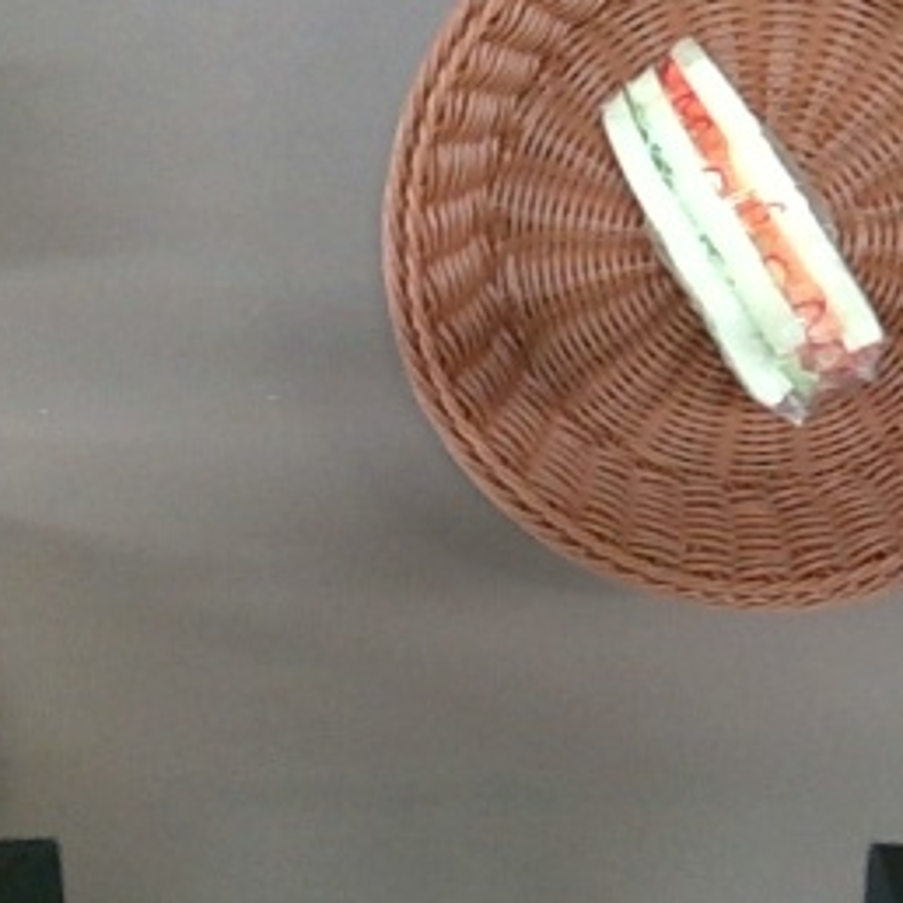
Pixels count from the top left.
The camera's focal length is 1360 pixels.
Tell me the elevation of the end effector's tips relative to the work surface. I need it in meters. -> 0.426 m
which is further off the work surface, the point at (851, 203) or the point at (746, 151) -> the point at (746, 151)
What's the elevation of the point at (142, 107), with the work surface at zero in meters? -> 0.000 m
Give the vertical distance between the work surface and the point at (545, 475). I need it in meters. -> 0.041 m
